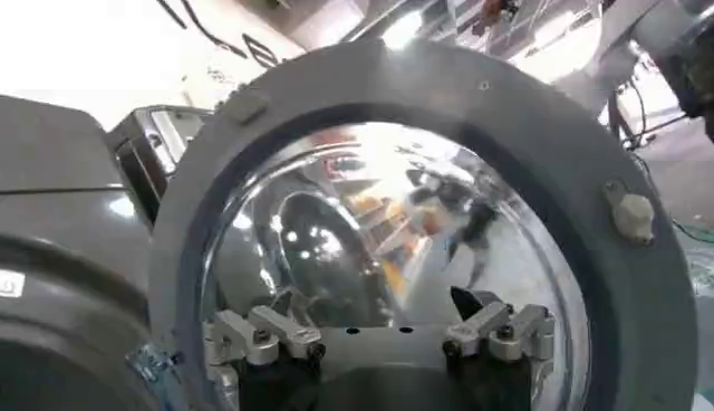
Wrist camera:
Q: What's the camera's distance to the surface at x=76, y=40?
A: about 155.2 cm
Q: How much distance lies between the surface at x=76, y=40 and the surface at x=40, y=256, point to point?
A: about 163.1 cm
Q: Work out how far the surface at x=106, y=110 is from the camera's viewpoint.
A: about 147.7 cm
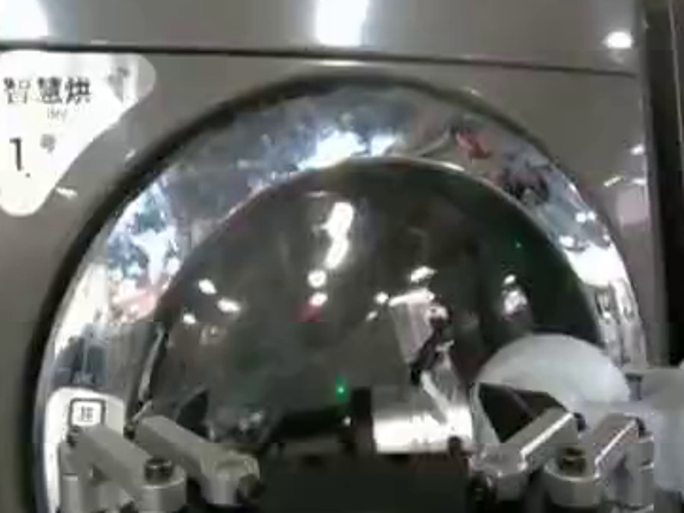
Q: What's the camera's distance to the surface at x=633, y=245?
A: about 63.5 cm
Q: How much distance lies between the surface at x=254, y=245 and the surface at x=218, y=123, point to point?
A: about 10.3 cm
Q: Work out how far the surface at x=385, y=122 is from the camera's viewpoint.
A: about 53.3 cm
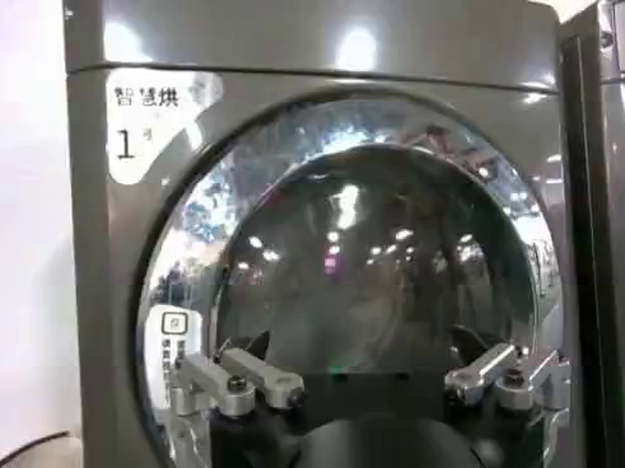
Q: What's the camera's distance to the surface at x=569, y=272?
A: about 60.6 cm
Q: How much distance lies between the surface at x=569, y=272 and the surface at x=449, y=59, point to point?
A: about 36.3 cm
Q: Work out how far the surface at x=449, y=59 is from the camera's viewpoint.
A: about 55.4 cm
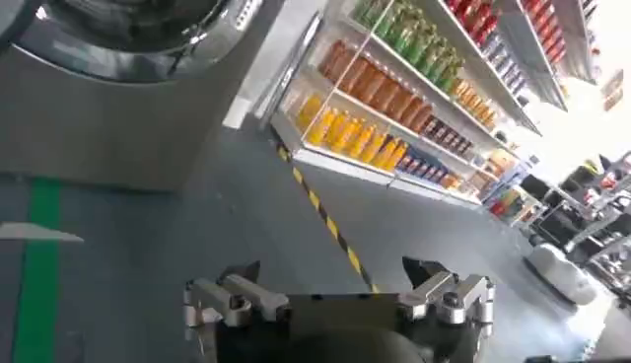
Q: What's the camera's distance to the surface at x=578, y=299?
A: about 277.5 cm
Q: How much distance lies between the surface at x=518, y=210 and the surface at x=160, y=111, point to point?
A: about 445.8 cm
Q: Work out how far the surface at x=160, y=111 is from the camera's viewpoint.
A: about 77.0 cm
